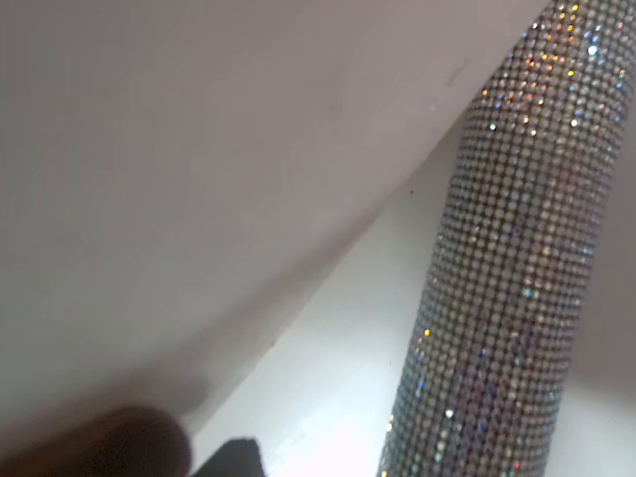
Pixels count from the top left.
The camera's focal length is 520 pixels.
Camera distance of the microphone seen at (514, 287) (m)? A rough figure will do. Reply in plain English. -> The distance between the lens and the microphone seen at (514, 287) is 0.12 meters.
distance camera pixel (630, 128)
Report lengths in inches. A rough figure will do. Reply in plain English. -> From the viewpoint of this photo, pixel (630, 128) is 5 inches away.
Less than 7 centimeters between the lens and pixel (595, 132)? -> no
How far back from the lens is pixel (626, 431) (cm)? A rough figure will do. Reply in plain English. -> The camera sees pixel (626, 431) at a depth of 14 centimeters.
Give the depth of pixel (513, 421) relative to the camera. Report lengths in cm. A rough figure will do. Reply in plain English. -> From the lens, pixel (513, 421) is about 12 centimeters away.
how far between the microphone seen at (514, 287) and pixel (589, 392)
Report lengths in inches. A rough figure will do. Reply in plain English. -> Measured in 3D, the distance from the microphone seen at (514, 287) to pixel (589, 392) is 2 inches.
